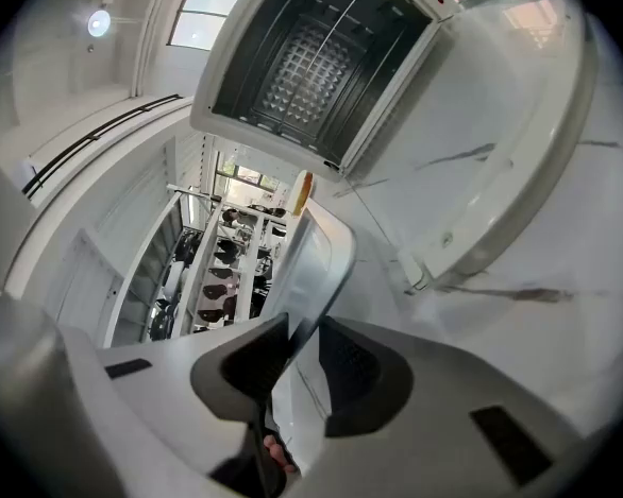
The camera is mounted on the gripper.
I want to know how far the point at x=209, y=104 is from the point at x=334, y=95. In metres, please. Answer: 0.34 m
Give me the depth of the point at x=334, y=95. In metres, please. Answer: 0.32 m
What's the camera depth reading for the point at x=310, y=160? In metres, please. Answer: 0.23 m
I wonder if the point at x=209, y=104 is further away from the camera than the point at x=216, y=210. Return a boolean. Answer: False
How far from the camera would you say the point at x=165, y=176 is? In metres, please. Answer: 2.20 m
